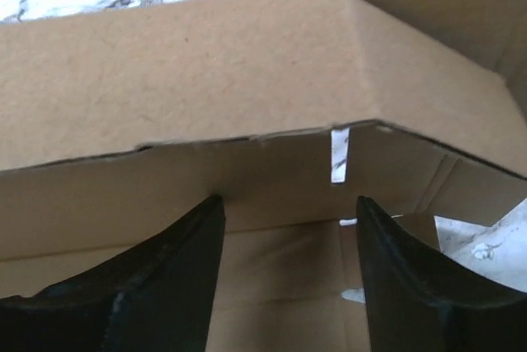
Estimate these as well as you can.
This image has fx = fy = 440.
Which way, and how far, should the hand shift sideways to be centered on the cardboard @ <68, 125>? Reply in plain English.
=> Measured sideways from the fingers, the position of the cardboard @ <68, 125> is 2.4 cm to the left.
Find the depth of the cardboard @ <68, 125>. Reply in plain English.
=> The depth of the cardboard @ <68, 125> is 5.6 cm.
